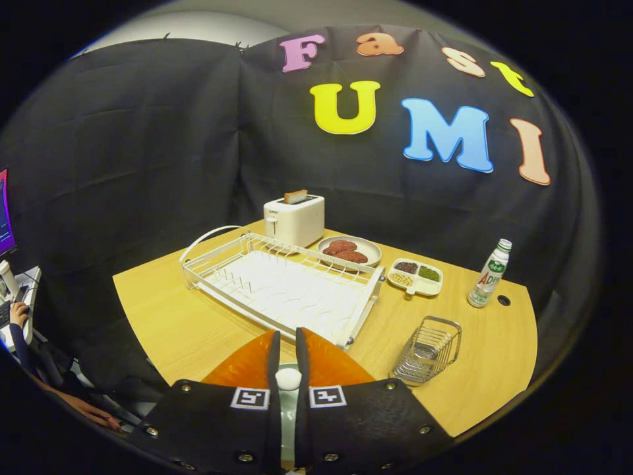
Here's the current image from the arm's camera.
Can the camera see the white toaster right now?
yes
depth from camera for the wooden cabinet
I'd need a view that shows the wooden cabinet, and this one doesn't.
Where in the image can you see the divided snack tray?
(417, 276)
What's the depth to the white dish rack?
about 47.8cm
